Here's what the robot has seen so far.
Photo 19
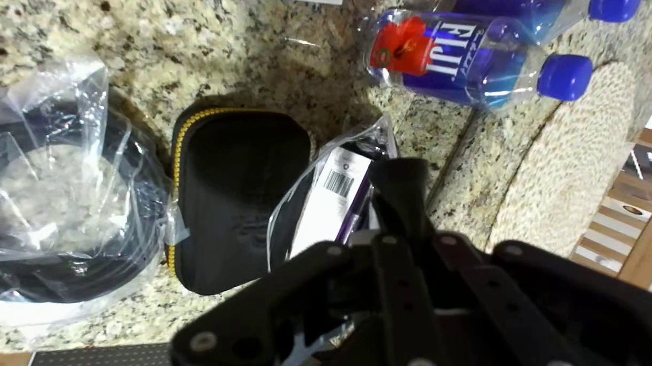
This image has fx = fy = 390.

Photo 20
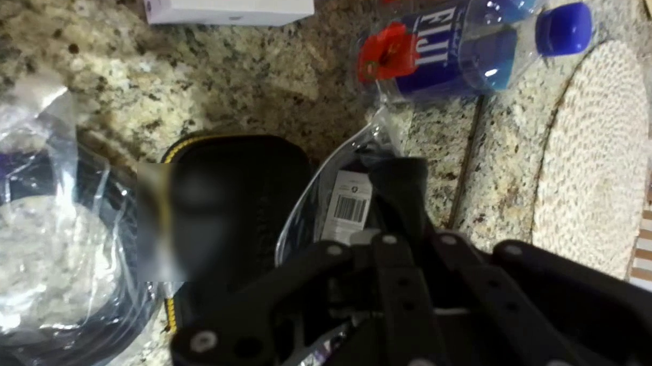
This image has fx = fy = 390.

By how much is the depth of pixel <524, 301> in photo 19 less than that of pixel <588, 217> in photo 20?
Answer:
37.1 cm
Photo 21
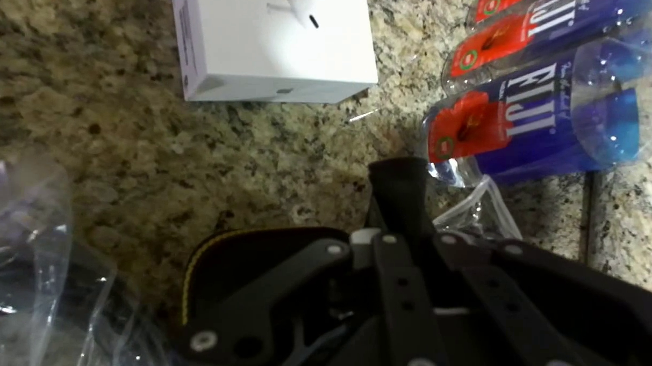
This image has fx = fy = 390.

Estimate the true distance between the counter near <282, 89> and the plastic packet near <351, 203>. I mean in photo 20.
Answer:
10.9 cm
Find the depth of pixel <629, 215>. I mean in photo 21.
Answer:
25.2 cm
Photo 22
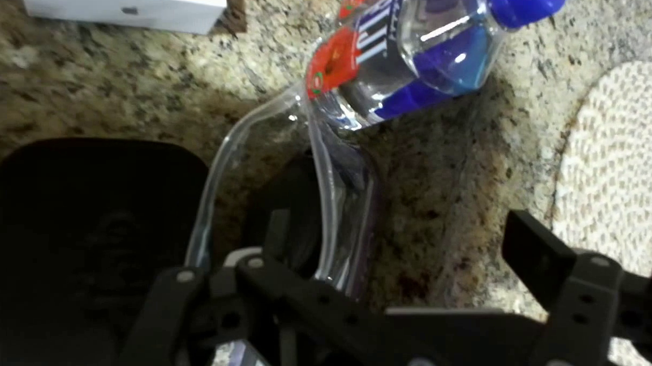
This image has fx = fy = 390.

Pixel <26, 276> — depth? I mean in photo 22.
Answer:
17.3 cm
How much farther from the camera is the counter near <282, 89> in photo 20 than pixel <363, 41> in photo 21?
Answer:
9.4 cm
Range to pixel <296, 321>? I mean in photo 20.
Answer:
10.8 cm
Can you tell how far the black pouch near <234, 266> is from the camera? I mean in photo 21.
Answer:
17.2 cm
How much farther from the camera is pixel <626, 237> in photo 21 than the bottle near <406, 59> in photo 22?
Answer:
3.2 cm
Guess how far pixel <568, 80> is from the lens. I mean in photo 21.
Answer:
21.2 cm
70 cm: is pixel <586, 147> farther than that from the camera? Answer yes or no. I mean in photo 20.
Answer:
no
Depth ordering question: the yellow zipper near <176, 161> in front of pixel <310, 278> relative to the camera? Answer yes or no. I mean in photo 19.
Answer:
no
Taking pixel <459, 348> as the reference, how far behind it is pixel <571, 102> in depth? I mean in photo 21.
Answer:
12.6 cm
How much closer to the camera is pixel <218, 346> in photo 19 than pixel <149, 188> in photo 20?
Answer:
17.6 cm
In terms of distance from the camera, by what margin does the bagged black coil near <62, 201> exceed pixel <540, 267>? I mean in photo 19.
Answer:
14.0 cm
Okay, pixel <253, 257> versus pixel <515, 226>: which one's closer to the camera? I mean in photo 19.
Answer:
pixel <253, 257>
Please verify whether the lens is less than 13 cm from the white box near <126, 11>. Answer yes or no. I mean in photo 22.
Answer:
no
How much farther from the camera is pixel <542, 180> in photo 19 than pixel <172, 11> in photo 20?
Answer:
23.8 cm
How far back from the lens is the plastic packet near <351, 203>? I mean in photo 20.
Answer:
32.7 cm
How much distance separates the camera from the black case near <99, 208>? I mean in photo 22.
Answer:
18.8 cm
